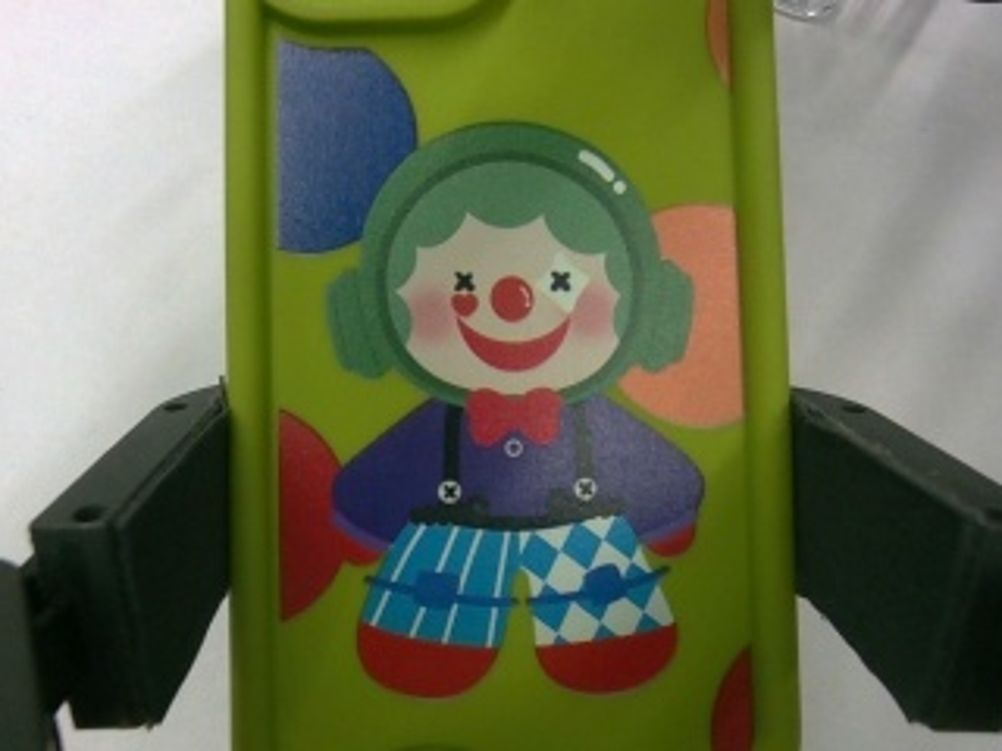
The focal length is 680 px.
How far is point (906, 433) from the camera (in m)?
0.076
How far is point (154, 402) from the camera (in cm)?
16.6
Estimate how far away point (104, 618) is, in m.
0.061
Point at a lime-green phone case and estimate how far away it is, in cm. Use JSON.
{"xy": [508, 380], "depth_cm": 8.2}
